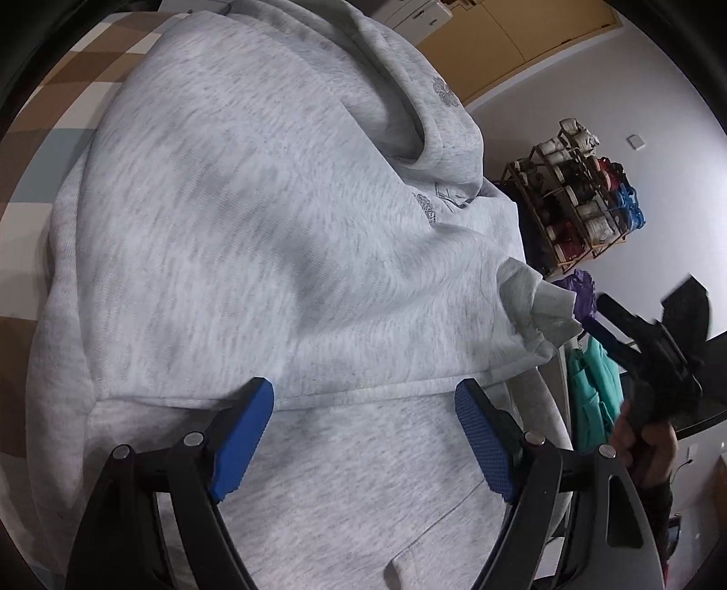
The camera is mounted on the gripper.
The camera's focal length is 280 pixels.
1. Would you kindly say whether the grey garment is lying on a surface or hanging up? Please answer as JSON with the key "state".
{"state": "lying on a surface"}
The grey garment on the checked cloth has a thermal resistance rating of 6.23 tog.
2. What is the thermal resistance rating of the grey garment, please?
6.23 tog
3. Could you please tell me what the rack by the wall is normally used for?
Storing shoes
4. Is the shoe rack near (x=585, y=199) in front of the point at (x=212, y=444), as seen from the camera? (yes/no)
no
5. How far is the point at (x=438, y=199) from where the picture was taken (metres)? Round it.
0.27
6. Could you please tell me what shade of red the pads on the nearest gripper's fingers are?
They're blue, not red.
